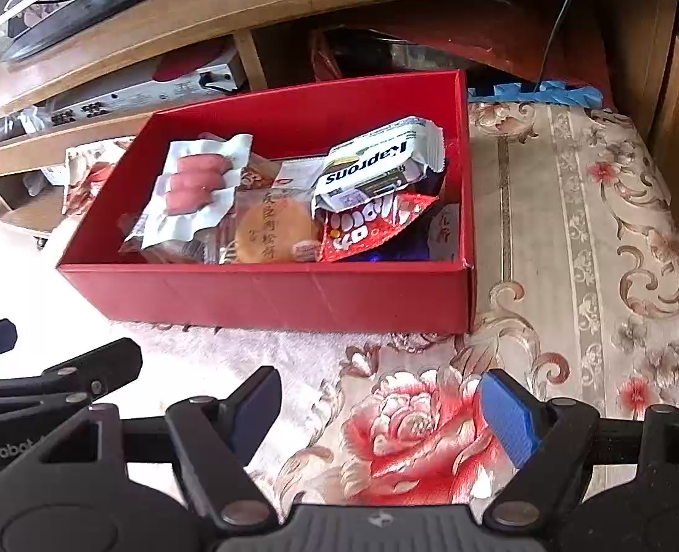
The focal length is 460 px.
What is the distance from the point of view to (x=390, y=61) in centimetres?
47.1

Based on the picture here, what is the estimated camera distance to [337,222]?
10.91 inches

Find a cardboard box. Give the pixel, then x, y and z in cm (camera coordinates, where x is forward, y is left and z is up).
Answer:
[293, 299], at (25.7, 2.6, -1.3)

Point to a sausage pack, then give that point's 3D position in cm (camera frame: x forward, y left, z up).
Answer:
(193,181), at (29.4, 9.8, 6.3)

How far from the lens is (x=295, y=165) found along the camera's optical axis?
374mm

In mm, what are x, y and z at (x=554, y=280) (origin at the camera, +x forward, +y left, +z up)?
(267, -135, -3)

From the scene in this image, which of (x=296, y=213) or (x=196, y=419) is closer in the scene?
(x=196, y=419)

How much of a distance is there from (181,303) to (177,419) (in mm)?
213

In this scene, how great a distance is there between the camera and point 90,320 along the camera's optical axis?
34.5cm

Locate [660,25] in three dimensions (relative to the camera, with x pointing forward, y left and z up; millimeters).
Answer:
(321, -312, 250)

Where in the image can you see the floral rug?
(591, 236)

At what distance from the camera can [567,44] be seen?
0.445m

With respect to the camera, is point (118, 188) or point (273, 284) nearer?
point (273, 284)

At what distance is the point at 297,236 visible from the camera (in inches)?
10.98

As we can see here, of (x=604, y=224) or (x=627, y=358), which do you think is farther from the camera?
(x=604, y=224)

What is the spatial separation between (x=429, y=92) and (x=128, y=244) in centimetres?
25.2

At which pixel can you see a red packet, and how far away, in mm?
[370, 226], 266 mm

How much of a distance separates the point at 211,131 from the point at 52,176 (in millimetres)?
584

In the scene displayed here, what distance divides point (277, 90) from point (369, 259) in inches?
7.26

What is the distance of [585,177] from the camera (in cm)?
30.4

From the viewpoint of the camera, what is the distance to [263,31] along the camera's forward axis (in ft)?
1.320
